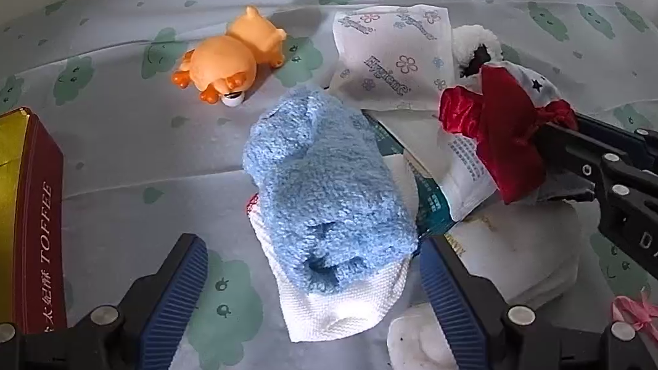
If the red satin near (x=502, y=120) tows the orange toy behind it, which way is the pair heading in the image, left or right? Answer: Right.
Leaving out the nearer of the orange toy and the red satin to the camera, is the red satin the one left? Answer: No.
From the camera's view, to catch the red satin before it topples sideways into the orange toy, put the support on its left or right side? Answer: Left.
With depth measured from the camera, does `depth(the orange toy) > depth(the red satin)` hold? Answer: Yes.
